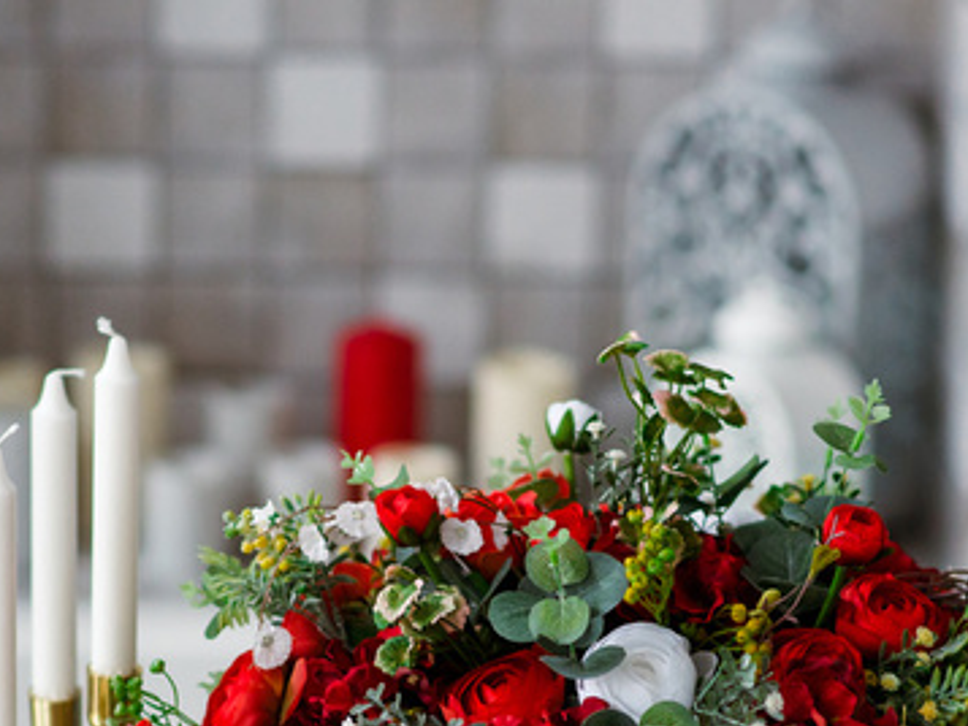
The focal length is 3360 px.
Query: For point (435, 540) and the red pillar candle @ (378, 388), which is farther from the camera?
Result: the red pillar candle @ (378, 388)
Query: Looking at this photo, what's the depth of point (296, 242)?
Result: 296.4 centimetres
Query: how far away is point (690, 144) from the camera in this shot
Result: 277.4 centimetres
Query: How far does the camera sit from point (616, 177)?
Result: 295.4 centimetres
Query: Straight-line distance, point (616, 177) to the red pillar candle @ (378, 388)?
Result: 34.8 centimetres
